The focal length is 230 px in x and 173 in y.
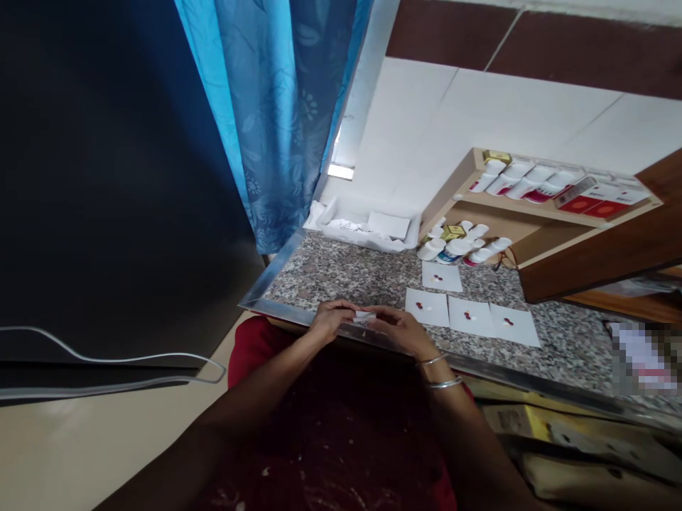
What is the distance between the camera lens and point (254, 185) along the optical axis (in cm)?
56.0

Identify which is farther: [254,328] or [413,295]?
[254,328]

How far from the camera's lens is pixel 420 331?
38.3 centimetres

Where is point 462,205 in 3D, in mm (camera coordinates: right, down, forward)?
(324, -181, 630)

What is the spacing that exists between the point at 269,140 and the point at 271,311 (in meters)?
0.485

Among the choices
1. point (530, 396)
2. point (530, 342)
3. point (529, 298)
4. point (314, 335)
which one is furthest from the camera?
point (530, 396)

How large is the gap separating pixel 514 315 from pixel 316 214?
58.6 centimetres

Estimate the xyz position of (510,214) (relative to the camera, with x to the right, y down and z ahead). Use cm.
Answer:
(45.0, -14.8, 63.3)

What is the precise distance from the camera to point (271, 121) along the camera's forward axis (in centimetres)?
44.4

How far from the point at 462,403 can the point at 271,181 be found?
674mm

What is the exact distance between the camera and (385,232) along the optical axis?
2.262 feet

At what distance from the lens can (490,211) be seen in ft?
2.077

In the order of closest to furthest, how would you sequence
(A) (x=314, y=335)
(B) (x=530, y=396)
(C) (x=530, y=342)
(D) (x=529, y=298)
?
(A) (x=314, y=335) < (C) (x=530, y=342) < (D) (x=529, y=298) < (B) (x=530, y=396)

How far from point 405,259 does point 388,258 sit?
47 millimetres

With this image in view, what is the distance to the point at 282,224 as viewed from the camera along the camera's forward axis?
0.763 metres

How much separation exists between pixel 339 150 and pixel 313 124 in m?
0.236

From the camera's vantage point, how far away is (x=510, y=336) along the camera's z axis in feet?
1.680

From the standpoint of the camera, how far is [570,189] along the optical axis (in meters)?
0.460

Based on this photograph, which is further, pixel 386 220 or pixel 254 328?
pixel 386 220

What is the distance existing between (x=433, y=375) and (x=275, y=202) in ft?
2.071

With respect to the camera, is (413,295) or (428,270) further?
(428,270)

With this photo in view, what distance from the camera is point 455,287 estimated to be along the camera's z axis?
22.81 inches

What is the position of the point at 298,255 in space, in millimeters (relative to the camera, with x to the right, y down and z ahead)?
(-114, -2, 577)
